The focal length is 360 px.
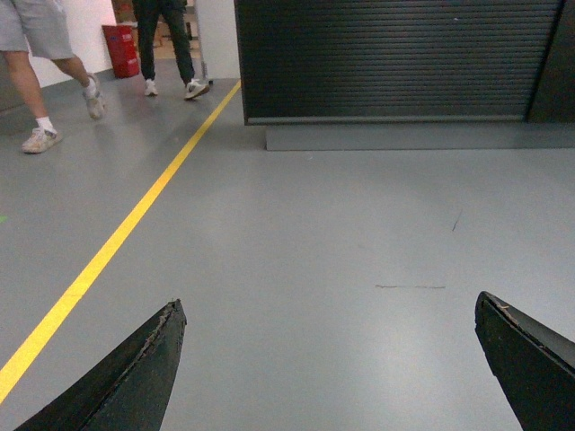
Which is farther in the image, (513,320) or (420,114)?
(420,114)

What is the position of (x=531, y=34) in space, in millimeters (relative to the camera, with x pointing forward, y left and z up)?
(1499, -978, 788)

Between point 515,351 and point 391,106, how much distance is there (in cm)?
170.6

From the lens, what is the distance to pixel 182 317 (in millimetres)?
102

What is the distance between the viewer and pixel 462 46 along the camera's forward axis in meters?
1.522

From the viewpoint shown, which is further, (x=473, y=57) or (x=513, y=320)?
(x=473, y=57)

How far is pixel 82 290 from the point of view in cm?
95.4

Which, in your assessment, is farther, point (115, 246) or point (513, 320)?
point (115, 246)

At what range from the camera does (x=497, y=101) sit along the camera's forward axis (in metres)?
1.634

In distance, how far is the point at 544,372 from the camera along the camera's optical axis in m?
0.075

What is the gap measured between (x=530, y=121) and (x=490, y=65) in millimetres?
344

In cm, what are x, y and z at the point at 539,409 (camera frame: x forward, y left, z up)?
(7.7, -5.2, -4.1)

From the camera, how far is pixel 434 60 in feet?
5.089

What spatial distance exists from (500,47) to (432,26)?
314mm

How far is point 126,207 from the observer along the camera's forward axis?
1.334 m

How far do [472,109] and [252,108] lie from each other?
3.334ft

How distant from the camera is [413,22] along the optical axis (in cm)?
147.8
